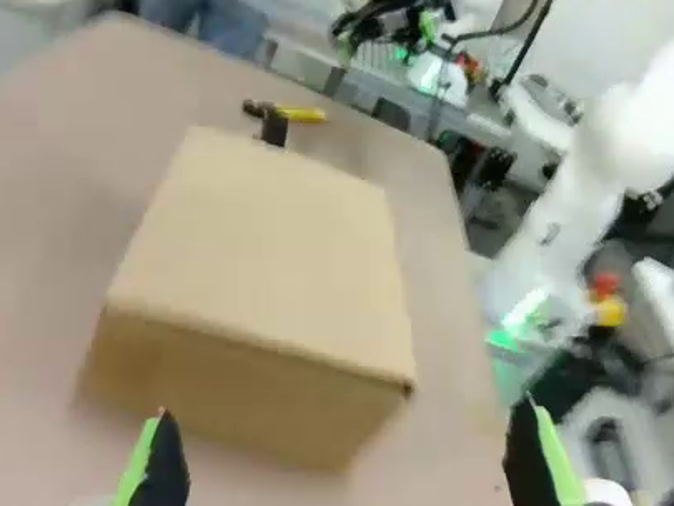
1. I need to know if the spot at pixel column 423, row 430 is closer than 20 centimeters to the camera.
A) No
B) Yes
A
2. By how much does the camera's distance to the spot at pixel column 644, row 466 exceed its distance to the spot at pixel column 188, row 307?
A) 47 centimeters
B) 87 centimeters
A
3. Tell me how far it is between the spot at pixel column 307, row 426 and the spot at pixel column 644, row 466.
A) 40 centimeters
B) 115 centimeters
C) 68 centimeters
C
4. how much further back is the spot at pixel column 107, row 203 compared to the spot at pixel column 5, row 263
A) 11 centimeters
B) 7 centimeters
A
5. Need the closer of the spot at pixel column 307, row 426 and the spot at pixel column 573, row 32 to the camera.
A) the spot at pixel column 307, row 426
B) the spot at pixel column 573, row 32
A
